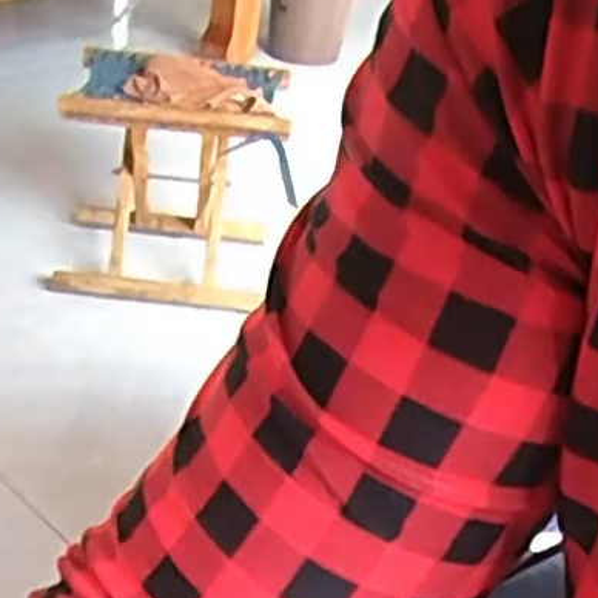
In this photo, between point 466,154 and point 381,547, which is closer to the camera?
point 466,154

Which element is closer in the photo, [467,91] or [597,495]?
[467,91]

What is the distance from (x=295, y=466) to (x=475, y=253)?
70 millimetres

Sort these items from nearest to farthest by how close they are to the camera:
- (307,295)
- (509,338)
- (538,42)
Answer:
(538,42)
(509,338)
(307,295)

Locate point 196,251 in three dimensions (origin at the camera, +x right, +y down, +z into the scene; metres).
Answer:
(-0.152, -0.069, 1.514)

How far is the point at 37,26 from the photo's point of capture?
2482 mm

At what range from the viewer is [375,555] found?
258 millimetres

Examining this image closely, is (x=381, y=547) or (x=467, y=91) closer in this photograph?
(x=467, y=91)

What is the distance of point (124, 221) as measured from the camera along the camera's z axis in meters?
1.462

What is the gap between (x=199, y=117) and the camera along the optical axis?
1.277 metres

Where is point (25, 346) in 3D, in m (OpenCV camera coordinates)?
(-0.367, 0.063, 1.352)

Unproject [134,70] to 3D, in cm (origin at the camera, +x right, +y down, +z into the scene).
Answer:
(-21.4, -29.8, 133.2)

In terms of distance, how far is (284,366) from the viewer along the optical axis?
0.262m

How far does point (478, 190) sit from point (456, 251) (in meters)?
0.015

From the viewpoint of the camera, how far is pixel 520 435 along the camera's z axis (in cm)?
25.1

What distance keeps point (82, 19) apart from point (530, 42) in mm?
2603

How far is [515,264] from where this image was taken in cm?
23.7

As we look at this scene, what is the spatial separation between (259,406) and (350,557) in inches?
1.74

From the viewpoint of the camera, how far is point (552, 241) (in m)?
0.238

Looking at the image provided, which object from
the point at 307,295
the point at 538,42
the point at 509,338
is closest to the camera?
the point at 538,42

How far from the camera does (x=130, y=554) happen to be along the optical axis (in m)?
0.284

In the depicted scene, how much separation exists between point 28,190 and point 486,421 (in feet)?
6.452
